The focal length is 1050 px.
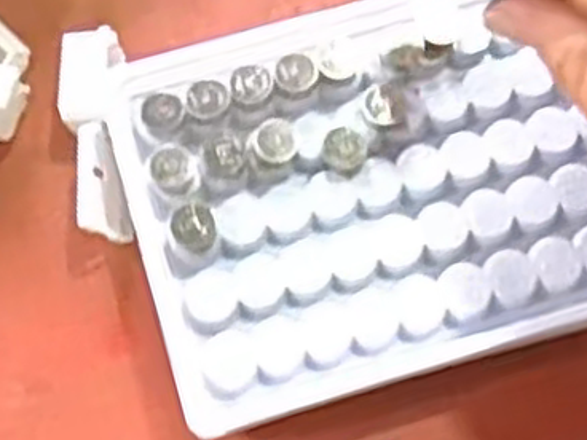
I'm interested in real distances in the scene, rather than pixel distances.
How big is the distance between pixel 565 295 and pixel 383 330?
4.5 centimetres

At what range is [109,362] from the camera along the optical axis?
26.3 cm

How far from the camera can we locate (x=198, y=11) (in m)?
0.295

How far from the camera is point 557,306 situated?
0.251 metres

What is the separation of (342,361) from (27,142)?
0.342ft

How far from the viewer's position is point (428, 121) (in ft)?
0.860

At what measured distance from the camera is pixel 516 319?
9.82 inches

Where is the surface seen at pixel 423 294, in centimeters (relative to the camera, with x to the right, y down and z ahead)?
(3.1, 1.7, 24.7)

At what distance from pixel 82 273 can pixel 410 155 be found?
0.089 m

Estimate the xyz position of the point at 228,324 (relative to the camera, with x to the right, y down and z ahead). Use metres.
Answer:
(-0.015, 0.025, 0.247)

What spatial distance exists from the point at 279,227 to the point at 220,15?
0.074 meters

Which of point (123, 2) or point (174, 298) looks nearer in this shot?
point (174, 298)

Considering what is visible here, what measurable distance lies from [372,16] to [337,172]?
44 mm

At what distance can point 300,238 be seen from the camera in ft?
0.830

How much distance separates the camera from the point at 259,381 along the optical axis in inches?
9.61

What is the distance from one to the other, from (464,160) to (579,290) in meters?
0.042

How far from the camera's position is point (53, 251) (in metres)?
0.272

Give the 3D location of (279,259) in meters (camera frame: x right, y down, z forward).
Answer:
(-0.003, 0.009, 0.251)

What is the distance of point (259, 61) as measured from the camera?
0.859 ft

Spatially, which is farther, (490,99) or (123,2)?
(123,2)
